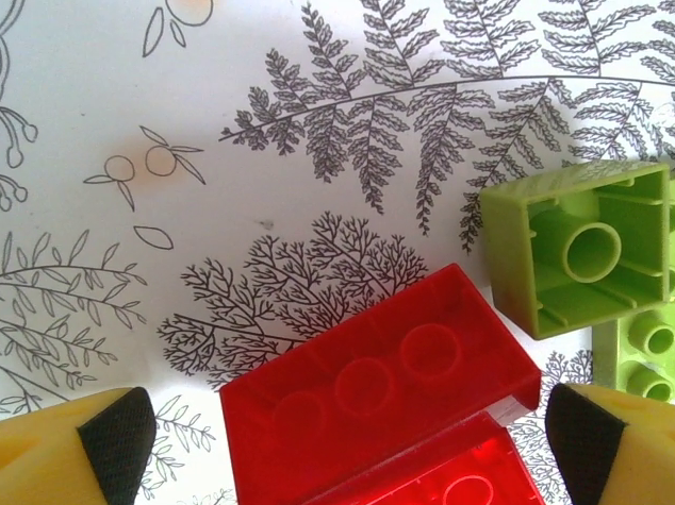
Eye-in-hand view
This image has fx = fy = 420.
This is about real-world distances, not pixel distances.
Determine the distance from the spot at (165, 38) to the spot at (56, 349).
77 millimetres.
Estimate how far from the lens the spot at (165, 38) is.
86 millimetres.
If I'm looking through this camera, how far away is the spot at (328, 82)?
92 millimetres.
So how far is the spot at (174, 134) from the spot at (541, 220)?
85 millimetres.
Roughly how far is the spot at (328, 82) from the spot at (207, 56) in the actual scene?
26 millimetres.
